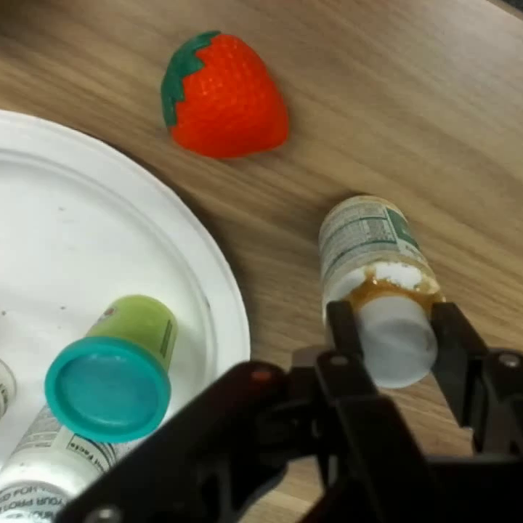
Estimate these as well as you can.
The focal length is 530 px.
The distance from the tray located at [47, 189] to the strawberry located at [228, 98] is 10.6 cm.
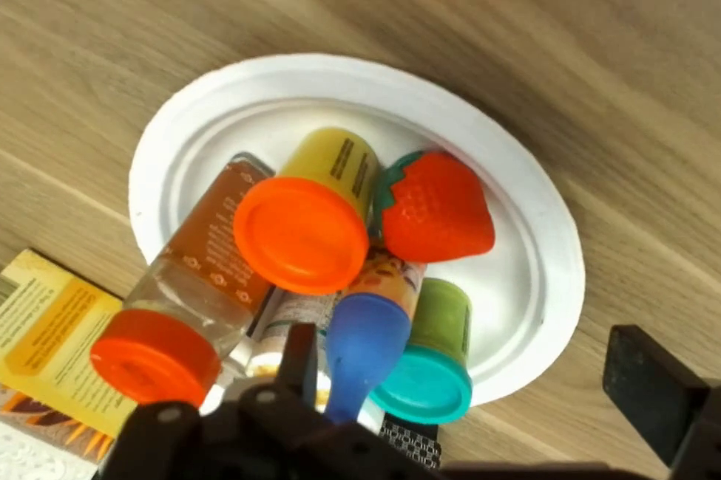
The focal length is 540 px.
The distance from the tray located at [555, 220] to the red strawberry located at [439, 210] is 4.6 cm.
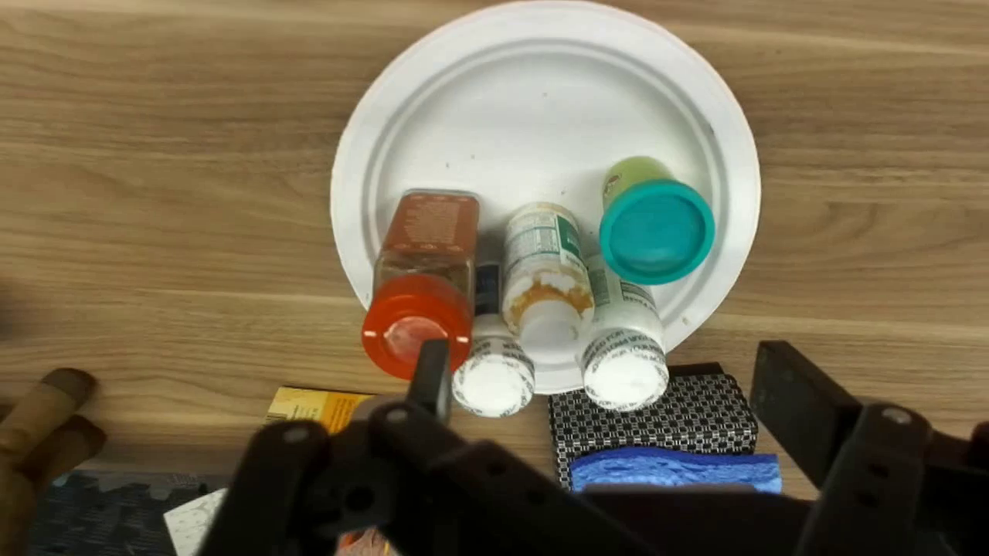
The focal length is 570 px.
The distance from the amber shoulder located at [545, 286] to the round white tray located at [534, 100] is 9.7 cm.
